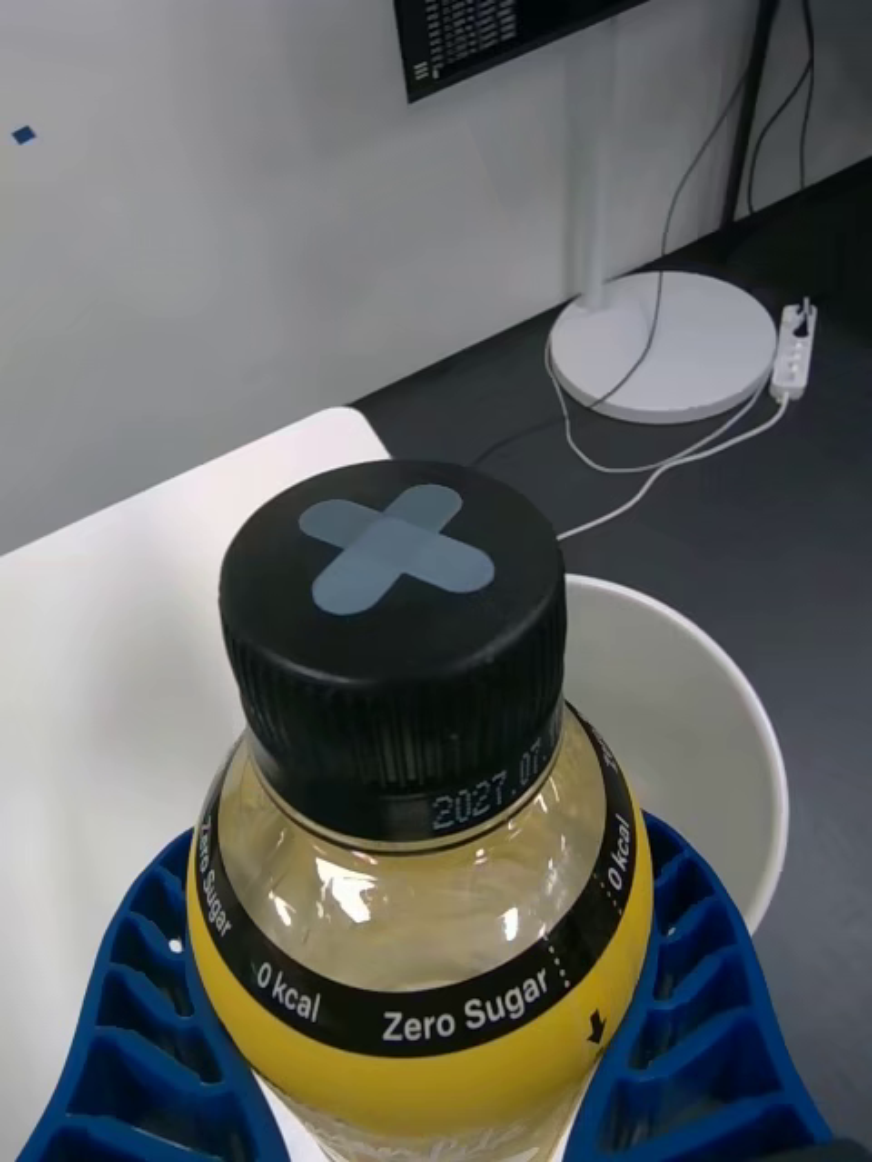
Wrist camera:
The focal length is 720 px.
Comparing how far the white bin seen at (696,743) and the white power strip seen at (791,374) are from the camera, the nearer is the white bin.
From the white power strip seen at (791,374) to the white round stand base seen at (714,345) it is 7.9 in.
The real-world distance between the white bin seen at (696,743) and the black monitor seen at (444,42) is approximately 46.7 in.
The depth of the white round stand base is 71.2 in.
